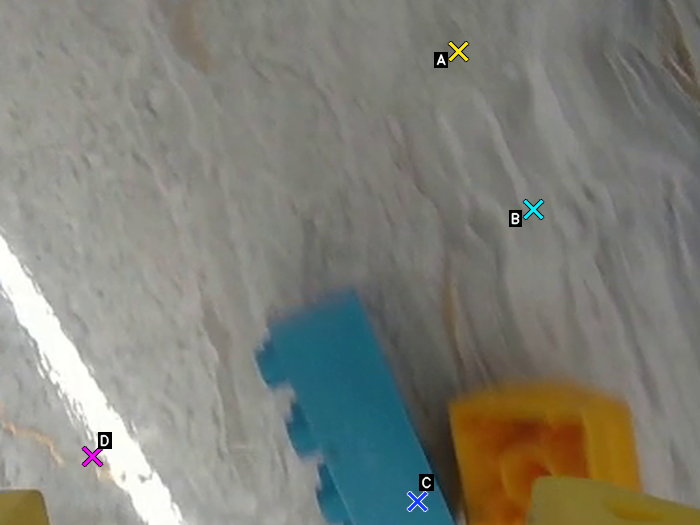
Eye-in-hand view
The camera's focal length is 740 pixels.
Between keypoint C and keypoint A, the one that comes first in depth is keypoint C.
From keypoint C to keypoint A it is 10.3 centimetres.
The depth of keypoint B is 17.9 centimetres.
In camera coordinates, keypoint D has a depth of 17.8 centimetres.
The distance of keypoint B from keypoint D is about 12.4 centimetres.
